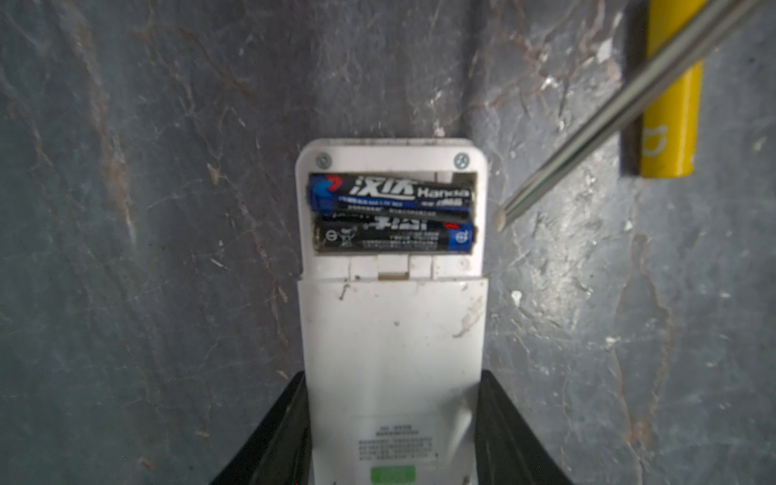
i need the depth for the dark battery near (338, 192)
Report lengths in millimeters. 72
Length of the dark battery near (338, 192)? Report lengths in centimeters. 4.5
